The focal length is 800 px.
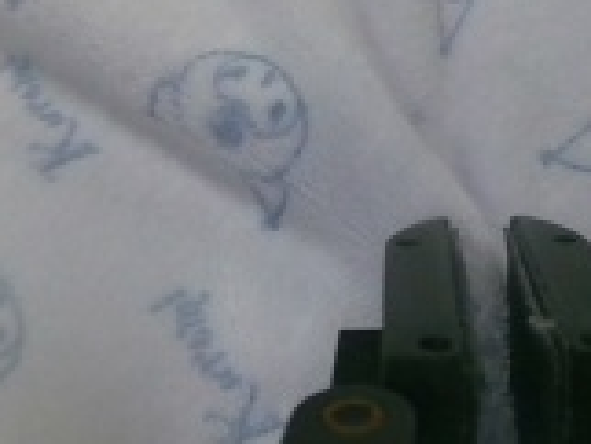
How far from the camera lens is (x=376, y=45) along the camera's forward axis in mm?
137

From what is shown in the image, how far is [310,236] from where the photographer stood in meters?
0.12

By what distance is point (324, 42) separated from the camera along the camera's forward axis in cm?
13.5

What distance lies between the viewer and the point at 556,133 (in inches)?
4.75

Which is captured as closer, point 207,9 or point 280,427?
point 280,427

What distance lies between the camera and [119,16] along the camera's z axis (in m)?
0.15

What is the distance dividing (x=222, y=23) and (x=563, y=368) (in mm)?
97

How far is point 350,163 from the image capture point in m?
0.12

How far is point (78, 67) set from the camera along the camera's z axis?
5.86 inches

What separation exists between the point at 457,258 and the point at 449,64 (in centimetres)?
5.2

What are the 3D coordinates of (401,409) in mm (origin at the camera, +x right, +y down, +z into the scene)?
(9, 16, 66)

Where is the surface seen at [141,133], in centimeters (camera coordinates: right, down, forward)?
(-2.5, -1.5, 13.8)

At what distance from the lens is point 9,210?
5.24 inches

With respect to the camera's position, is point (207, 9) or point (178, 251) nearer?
point (178, 251)

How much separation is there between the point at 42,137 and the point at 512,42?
0.08 metres

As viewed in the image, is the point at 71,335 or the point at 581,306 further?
the point at 71,335

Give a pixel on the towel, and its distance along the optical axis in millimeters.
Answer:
(185, 38), 144 millimeters

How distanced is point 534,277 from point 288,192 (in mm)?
45
